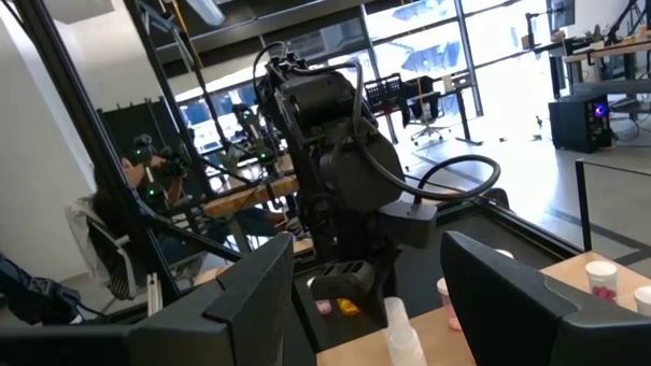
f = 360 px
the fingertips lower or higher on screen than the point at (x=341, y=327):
higher
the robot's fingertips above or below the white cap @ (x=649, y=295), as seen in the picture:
above
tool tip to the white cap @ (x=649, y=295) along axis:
16 cm
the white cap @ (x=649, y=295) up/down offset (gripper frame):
down: 13 cm
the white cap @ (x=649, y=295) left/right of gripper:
right
